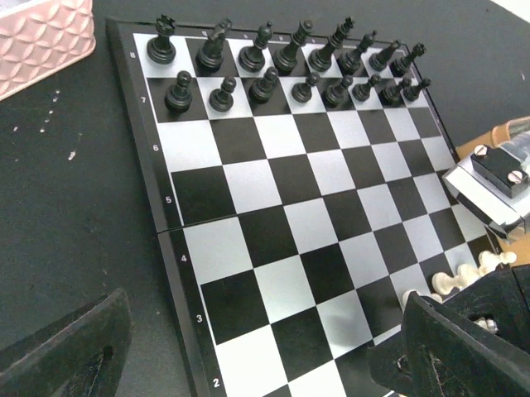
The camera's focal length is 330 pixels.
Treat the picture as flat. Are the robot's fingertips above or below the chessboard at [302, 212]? The robot's fingertips appear below the chessboard at [302, 212] in the picture.
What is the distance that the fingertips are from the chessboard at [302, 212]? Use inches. The chessboard at [302, 212] is 4.6 in away.
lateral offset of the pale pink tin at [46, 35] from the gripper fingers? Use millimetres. About 113 mm to the left.
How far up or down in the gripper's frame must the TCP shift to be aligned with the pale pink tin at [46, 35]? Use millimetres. It's 77 mm up in the gripper's frame.
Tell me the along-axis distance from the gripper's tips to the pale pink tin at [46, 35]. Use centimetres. Estimated 10.7 cm.
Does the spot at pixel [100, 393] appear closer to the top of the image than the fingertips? No.
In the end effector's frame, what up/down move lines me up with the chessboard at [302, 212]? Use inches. You'd move 1.0 in down.
